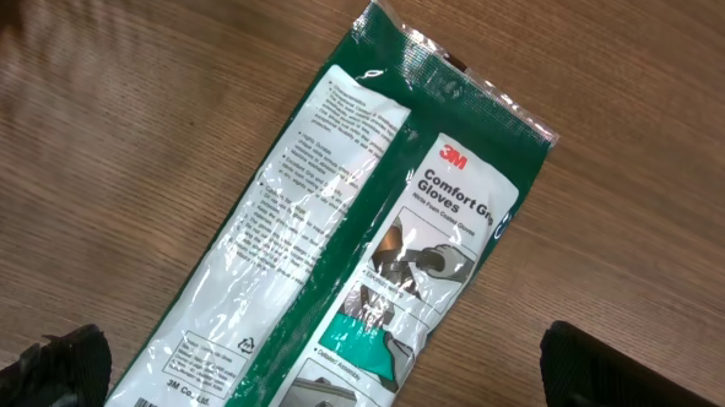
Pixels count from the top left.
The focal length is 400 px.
Is the package at pixel (x=360, y=234) positioned less than 7 centimetres from the arm's fingertips?
No.
